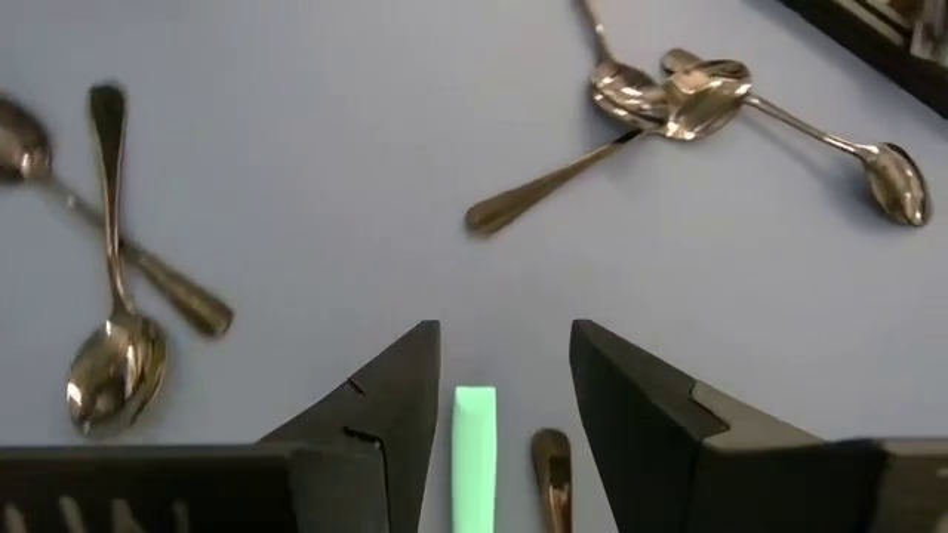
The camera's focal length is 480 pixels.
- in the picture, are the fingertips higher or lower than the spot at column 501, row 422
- higher
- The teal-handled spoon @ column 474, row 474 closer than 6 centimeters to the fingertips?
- no
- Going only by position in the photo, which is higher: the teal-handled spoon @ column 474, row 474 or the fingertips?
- the fingertips
